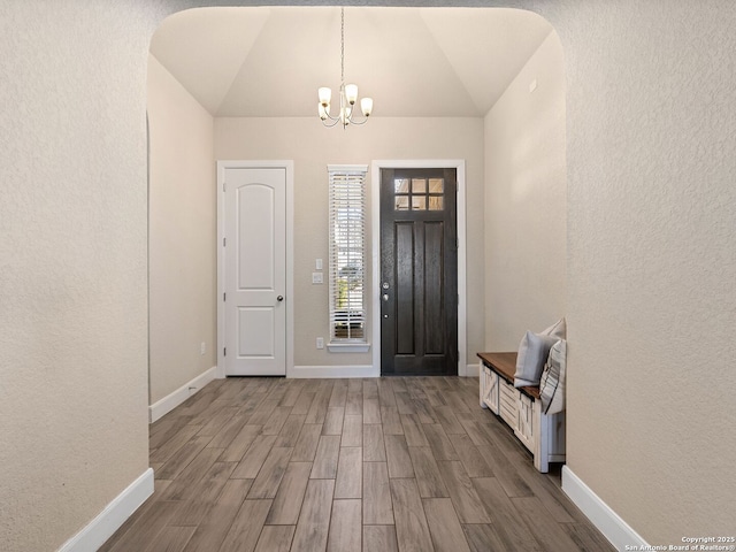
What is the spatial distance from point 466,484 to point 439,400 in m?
1.59

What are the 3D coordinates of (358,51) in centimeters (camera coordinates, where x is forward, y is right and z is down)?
(411, -9, -212)

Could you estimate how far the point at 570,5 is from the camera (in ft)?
6.89

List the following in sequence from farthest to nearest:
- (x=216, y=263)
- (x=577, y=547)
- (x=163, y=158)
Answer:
(x=216, y=263) > (x=163, y=158) > (x=577, y=547)

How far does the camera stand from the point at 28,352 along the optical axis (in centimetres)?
149

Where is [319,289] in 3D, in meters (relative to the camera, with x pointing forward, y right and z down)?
(4.87, -0.55, 0.15)

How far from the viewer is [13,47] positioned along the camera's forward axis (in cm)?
142

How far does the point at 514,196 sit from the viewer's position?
397 centimetres

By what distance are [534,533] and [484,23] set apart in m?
3.72

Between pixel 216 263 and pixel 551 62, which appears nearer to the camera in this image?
pixel 551 62

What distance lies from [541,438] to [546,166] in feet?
6.35

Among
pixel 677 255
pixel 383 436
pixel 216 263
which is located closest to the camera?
pixel 677 255

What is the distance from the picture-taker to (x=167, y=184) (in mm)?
3756

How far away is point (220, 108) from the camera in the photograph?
15.6 ft

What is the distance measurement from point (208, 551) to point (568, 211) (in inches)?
91.1

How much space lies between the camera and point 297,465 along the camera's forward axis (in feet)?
8.69

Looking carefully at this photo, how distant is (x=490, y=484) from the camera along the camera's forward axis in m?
2.39

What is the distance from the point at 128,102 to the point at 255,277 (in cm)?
288

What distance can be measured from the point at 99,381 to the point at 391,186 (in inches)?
143

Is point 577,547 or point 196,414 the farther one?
point 196,414

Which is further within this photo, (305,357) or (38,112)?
(305,357)

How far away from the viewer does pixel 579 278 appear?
2170 millimetres

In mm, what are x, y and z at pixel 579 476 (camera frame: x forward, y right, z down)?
(2178, 1057, 1005)
